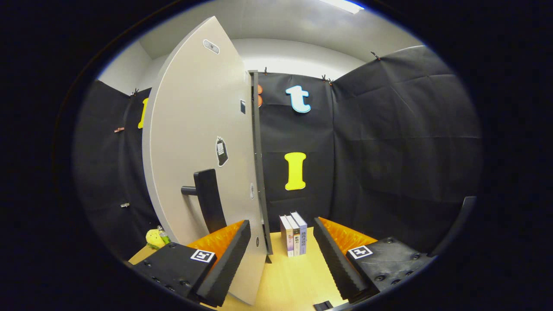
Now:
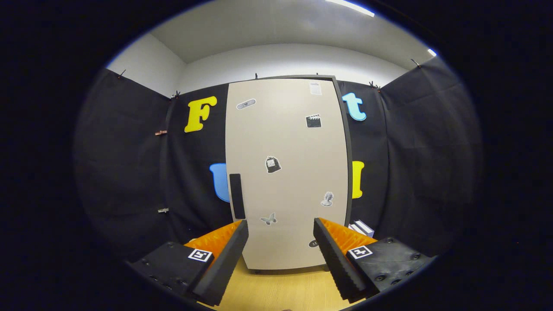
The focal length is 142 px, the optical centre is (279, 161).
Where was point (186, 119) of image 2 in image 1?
[140, 115]
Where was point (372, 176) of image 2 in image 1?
[315, 167]
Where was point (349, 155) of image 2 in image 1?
[257, 146]
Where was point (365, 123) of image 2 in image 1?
[309, 115]
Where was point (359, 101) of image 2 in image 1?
[305, 93]
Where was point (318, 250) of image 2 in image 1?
hidden
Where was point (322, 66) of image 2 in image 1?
[277, 60]
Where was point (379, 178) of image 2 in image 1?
[324, 170]
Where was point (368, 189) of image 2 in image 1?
[312, 181]
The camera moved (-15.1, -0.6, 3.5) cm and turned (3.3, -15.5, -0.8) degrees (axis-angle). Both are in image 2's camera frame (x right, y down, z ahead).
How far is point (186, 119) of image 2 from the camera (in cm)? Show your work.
Match in image 1: (140, 115)
Lens distortion: too large to triangulate
Estimated depth: about 90.8 cm
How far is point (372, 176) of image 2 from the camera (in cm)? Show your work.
Match in image 1: (315, 167)
Lens distortion: too large to triangulate
Estimated depth: about 87.0 cm
